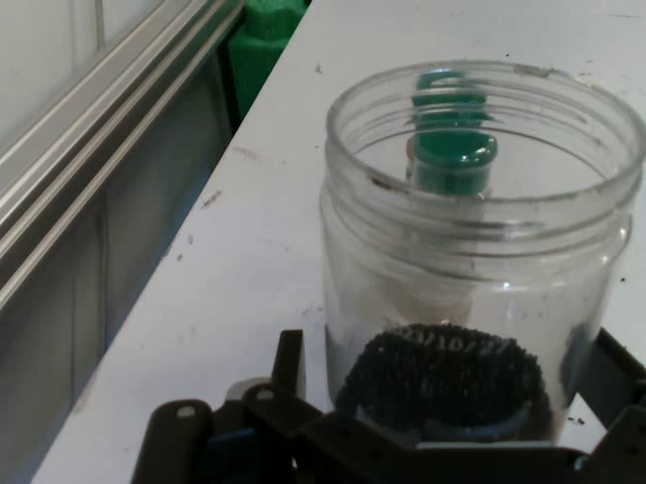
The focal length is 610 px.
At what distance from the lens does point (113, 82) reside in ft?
1.798

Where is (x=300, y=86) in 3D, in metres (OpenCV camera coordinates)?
(-0.019, -0.128, 0.500)

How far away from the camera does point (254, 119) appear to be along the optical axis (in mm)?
467

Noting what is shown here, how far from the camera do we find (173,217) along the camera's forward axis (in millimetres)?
827

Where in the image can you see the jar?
[474,252]

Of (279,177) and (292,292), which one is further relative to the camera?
(279,177)

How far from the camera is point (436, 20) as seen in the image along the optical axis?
22.56 inches

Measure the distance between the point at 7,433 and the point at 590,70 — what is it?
0.604 meters

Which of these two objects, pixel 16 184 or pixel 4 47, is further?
pixel 4 47

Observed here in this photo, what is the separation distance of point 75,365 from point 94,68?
1.034ft

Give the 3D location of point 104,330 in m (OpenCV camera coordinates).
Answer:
(-0.249, 0.101, 0.701)

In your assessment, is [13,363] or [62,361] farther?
[62,361]

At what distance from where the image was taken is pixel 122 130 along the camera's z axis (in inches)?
21.06

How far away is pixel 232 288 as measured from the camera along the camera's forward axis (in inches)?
13.52

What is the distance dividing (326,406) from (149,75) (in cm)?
40.8

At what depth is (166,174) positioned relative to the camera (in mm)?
784

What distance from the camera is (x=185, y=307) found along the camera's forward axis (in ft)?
1.101
